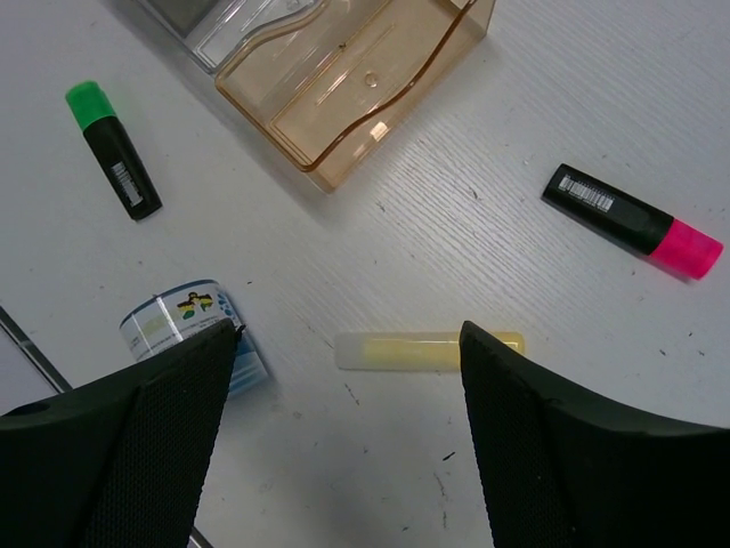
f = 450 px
Tell me the width of the green-capped marker seen at (115, 150) in the real world. I need it in cm. Number only.
2.8
Please tell me how long the green-capped marker seen at (115, 150) is. I need it in cm. Number only.
10.8
Checking: how far is the pale yellow stick seen at (427, 351) from my camera right now? I need it in cm. Number only.
28.5
Quick one: the green-capped marker seen at (115, 150) or the pink-capped marker seen at (633, 220), which is farther out from the camera?
green-capped marker
what is distance of the amber container seen at (354, 80) to the camera
I need it in cm. Number only.
30.7
